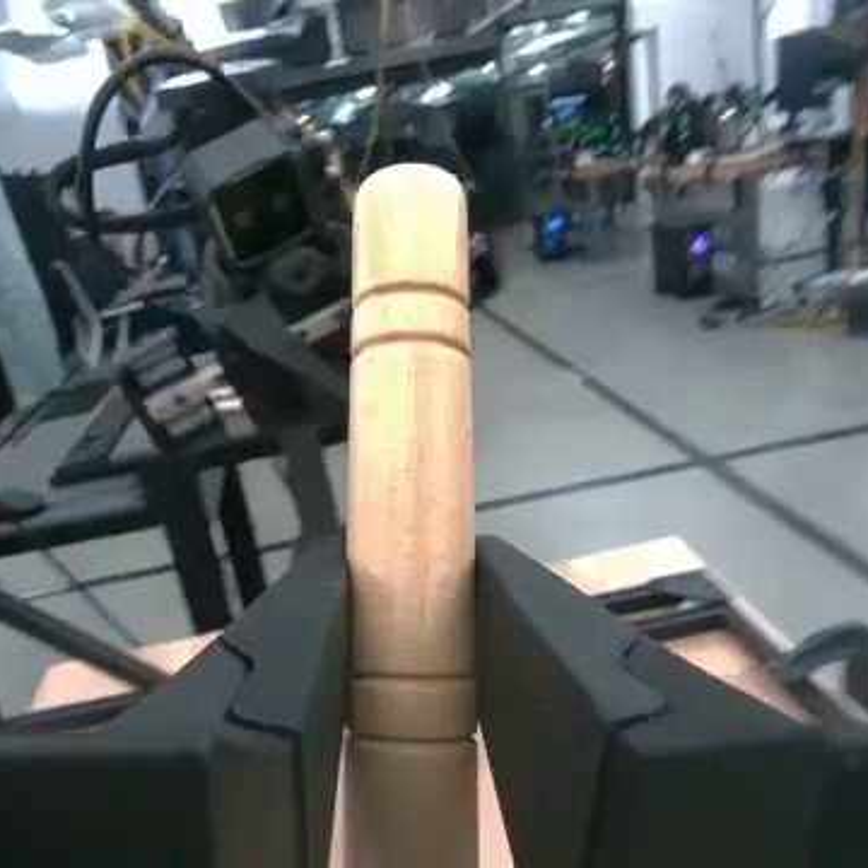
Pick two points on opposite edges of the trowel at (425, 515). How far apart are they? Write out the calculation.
Physical span ≈ 1.6 cm
Edges: (348, 515), (473, 515)
Span in pixels = 473 − 348 = 125 px
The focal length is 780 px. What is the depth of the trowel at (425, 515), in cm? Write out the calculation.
Depth = focal length × physical span ÷ span in pixels = 780 × 1.6 ÷ 125 = 10.0 cm
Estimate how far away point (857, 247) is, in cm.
427.5
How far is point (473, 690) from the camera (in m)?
0.095
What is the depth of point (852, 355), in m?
3.713
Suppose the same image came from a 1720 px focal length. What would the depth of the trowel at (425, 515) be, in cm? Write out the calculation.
Depth = focal length × physical span ÷ span in pixels = 1720 × 1.6 ÷ 125 = 22.0 cm
